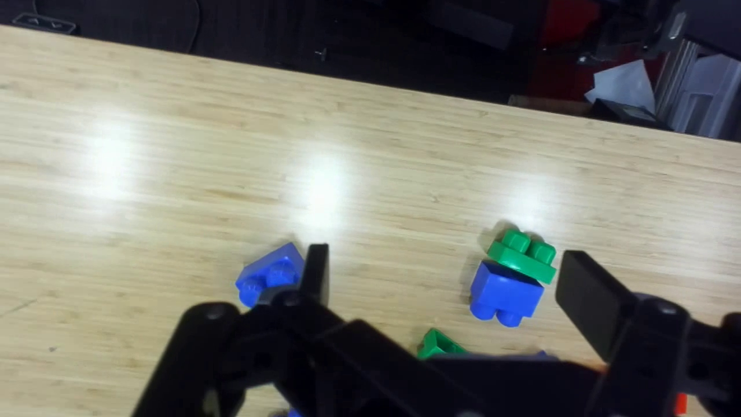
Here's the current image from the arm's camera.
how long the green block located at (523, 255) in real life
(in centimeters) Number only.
5.9
